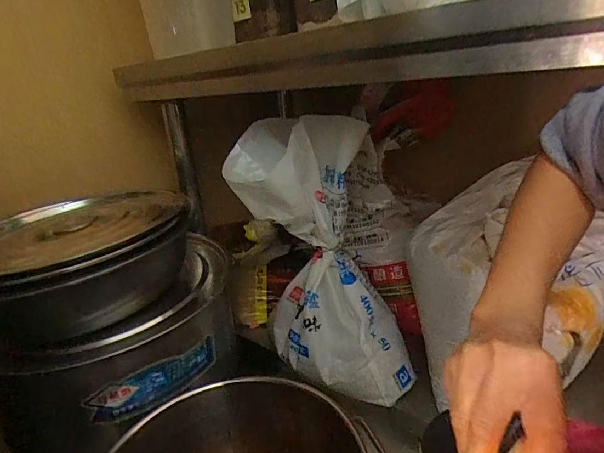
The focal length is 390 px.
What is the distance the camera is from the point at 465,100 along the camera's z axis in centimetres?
85.7

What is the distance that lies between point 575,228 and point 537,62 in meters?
0.156

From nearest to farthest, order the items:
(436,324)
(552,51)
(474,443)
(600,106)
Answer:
(474,443), (600,106), (552,51), (436,324)

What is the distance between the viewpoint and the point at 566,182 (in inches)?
13.72

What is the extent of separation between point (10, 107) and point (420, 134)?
910 millimetres

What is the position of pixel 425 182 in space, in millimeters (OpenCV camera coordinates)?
(315, -112, 1003)

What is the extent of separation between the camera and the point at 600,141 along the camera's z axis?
314 millimetres

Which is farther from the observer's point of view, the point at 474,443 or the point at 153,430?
the point at 153,430

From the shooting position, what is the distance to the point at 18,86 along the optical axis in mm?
834

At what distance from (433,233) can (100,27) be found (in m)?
0.703

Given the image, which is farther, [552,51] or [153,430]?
[153,430]

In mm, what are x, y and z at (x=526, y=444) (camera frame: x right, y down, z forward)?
(132, 127, 229)

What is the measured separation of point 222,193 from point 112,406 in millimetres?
571

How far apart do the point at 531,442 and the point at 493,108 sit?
0.853 m

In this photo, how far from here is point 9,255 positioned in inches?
19.23

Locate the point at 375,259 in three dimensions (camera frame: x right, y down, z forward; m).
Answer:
(0.161, 0.072, 0.860)

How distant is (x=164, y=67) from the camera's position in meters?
0.696

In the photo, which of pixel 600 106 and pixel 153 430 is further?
pixel 153 430

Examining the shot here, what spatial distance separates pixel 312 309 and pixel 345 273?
0.091 m

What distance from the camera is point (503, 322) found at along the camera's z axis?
0.315m

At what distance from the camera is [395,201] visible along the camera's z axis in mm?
902

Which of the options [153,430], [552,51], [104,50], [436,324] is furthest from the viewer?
[104,50]

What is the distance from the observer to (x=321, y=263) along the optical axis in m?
0.748
